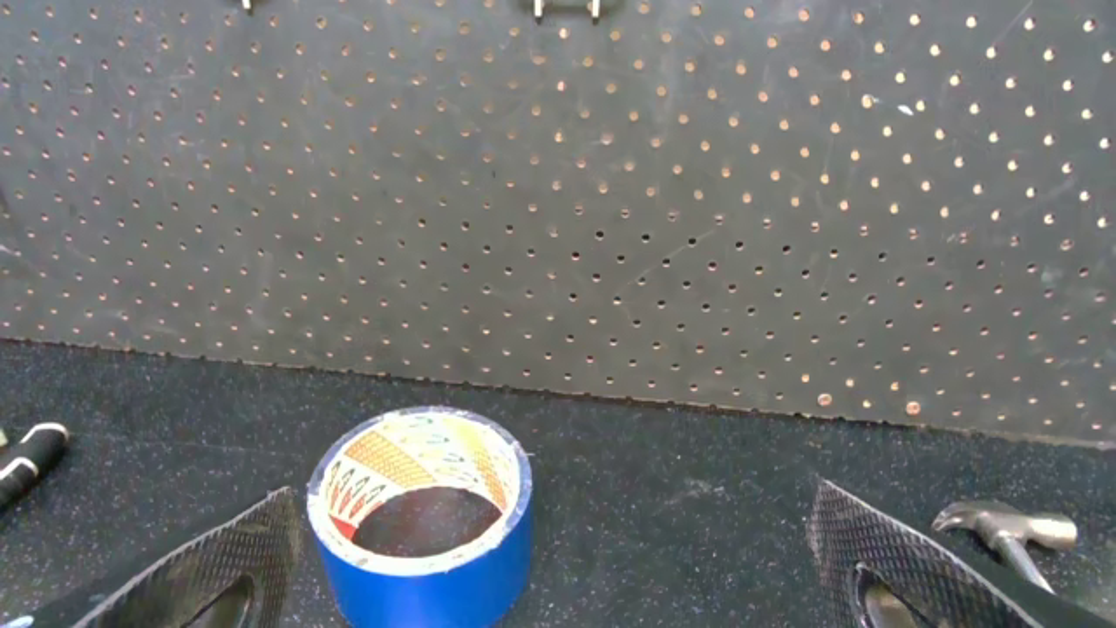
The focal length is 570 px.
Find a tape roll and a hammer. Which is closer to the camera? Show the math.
Tape roll: pixel (428, 564), depth ≈ 20.2 cm
Hammer: pixel (1005, 529), depth ≈ 26.1 cm
Depths: 20.2 < 26.1
Closer to the camera: tape roll
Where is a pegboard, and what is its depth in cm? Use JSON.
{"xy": [726, 203], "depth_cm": 30.2}
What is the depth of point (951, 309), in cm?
30.8
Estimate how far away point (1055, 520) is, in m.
0.27
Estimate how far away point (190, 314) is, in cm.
37.3
